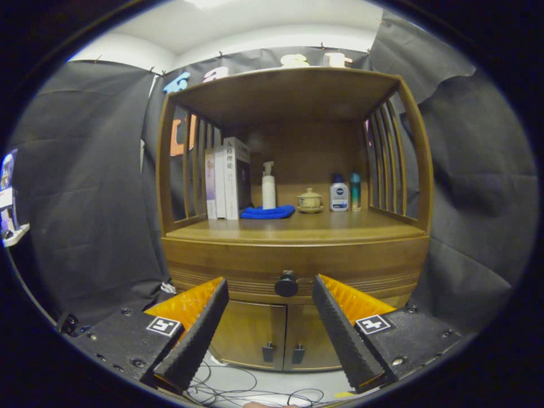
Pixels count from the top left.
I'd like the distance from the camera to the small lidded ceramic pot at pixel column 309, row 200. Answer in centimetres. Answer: I'd estimate 58.0 centimetres.
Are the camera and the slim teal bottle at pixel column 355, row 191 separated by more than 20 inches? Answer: Yes
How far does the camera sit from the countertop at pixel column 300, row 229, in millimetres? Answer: It's roughly 361 millimetres from the lens.
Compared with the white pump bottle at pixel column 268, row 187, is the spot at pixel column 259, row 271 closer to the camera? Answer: Yes
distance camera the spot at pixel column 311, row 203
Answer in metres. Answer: The spot at pixel column 311, row 203 sits about 0.578 metres away.
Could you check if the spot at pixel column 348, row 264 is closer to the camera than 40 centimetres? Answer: Yes
